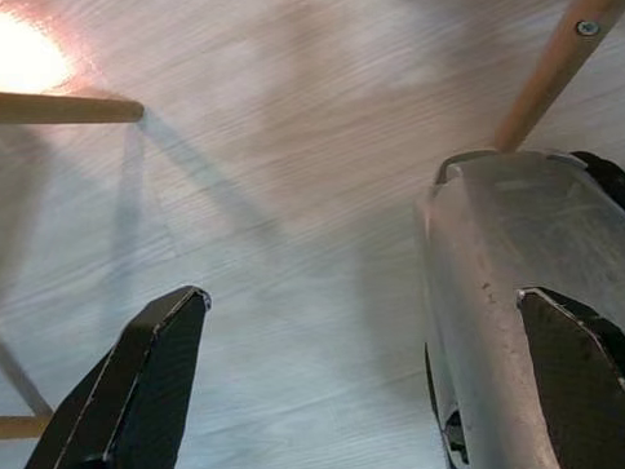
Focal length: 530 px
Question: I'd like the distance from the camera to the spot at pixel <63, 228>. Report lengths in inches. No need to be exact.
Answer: 24in

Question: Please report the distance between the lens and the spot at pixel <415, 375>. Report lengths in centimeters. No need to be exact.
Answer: 55cm

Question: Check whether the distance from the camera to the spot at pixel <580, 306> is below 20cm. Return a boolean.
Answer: true

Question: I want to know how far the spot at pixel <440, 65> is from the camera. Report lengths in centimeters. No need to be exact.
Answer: 50cm

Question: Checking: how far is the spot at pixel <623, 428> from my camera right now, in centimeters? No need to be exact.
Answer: 7cm

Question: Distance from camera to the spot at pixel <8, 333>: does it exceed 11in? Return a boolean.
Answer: true

